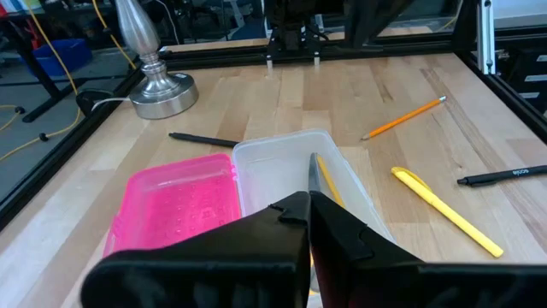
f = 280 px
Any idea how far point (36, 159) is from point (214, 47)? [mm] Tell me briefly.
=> distance from point (36, 159) to point (214, 47) is roughly 2061 mm
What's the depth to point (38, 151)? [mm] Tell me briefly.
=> In camera coordinates, point (38, 151) has a depth of 2104 mm.
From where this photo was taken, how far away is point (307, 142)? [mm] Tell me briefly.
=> The distance between the lens and point (307, 142) is 388 mm.
